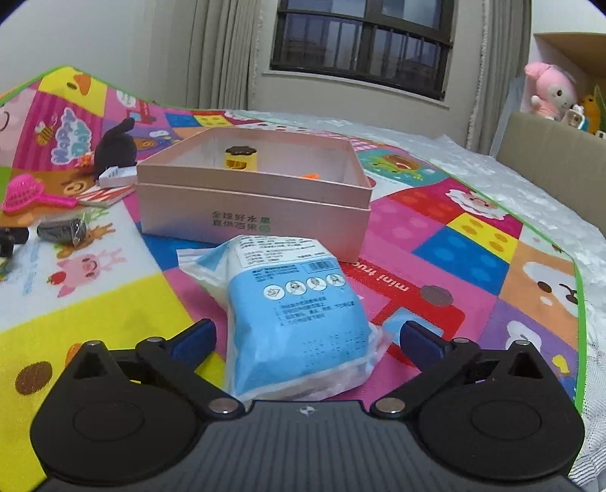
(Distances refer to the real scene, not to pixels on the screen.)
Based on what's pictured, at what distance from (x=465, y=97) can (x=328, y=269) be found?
94.64 inches

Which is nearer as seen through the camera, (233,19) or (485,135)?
(233,19)

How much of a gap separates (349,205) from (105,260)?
0.669ft

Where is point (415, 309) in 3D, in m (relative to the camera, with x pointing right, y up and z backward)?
(0.076, -0.038, -0.188)

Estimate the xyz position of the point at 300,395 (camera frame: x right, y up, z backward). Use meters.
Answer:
(-0.003, -0.053, -0.099)

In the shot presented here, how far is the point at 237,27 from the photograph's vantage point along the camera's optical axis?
4.873ft

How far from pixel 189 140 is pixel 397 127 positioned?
6.756 ft

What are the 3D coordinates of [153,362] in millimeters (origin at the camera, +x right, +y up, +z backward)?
(-45, -31, -70)

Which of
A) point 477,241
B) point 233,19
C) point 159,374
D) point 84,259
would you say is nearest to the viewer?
point 159,374

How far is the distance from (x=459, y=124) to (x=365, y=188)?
2287 mm

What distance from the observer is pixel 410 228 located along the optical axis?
0.30 meters

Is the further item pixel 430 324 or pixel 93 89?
pixel 93 89

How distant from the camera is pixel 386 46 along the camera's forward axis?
5.519 ft

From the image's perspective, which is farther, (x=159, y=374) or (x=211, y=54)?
(x=211, y=54)

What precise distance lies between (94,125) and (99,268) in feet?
1.63

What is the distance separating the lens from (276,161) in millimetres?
372

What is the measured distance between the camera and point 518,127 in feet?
3.42

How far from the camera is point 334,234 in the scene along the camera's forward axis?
0.728 feet

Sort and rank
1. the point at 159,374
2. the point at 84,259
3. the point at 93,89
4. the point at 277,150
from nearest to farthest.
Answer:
the point at 159,374 → the point at 84,259 → the point at 277,150 → the point at 93,89

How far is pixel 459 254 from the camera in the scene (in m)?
0.27

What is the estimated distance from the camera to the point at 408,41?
1631 mm

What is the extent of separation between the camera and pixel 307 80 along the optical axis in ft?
5.93
